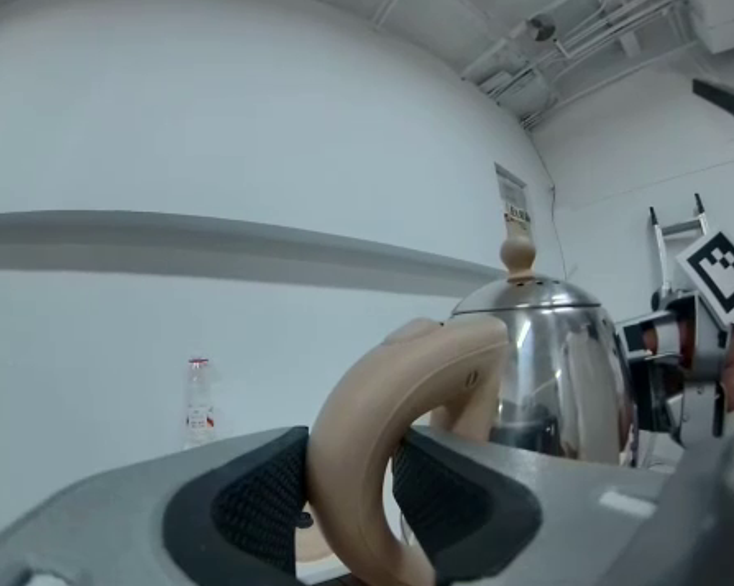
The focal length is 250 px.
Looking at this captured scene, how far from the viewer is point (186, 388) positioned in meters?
0.64

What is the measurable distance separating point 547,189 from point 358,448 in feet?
8.80

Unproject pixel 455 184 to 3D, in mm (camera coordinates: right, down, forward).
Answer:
(451, -553, 1191)

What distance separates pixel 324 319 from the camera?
0.91 meters

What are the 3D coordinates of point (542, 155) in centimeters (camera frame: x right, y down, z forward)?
(167.4, -133.5, 197.1)

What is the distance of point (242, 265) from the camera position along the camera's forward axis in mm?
789

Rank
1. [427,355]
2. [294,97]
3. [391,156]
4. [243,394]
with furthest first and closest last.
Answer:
[391,156], [294,97], [243,394], [427,355]

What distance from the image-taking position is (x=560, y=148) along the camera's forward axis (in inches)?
71.49

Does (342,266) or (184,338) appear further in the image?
(342,266)

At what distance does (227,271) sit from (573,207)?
8.314ft

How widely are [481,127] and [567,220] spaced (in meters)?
1.10

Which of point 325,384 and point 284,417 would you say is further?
point 325,384

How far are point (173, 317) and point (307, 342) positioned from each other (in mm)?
465

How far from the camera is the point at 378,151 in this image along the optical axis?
97.0 cm

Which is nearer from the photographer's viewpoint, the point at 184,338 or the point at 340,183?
the point at 184,338

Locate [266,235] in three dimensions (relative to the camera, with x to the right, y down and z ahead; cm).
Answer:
(-33.2, -19.6, 78.6)

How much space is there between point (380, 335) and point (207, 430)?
0.72 meters

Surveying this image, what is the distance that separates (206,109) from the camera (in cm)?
64.8

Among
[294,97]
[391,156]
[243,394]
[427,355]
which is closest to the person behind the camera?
[427,355]

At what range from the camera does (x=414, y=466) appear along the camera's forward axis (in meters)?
0.09

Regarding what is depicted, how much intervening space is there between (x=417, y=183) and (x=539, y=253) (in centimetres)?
116.2

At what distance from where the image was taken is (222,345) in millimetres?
724

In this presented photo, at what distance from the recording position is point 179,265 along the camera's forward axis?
2.257ft
